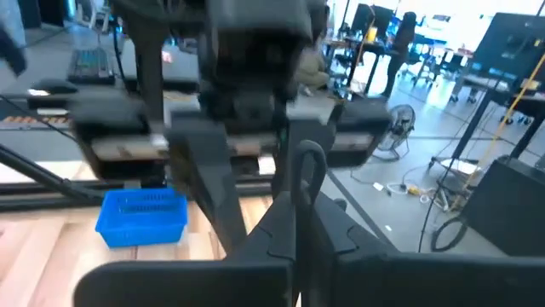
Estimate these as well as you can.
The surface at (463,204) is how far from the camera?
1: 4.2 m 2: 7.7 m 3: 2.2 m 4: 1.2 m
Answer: 3
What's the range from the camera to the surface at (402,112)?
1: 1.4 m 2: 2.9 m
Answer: 2
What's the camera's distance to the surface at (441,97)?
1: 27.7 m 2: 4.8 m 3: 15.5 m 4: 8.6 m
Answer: 2
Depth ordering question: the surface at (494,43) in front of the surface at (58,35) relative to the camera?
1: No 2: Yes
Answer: 2
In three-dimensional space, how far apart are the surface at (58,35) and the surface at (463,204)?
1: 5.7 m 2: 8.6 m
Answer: 1
